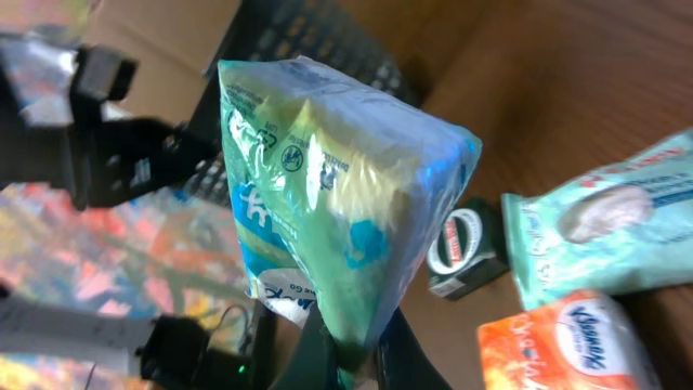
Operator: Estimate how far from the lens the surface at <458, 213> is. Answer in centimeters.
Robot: 28.6cm
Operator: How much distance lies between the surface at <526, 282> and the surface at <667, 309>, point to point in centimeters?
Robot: 6.3cm
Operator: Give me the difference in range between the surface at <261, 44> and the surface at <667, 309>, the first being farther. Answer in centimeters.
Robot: 28.5cm
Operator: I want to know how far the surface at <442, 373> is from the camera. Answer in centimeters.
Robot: 25.6cm
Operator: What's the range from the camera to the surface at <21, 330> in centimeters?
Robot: 43.0cm
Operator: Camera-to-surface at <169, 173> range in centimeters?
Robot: 30.6cm
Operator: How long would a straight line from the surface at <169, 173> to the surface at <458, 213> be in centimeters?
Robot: 24.9cm
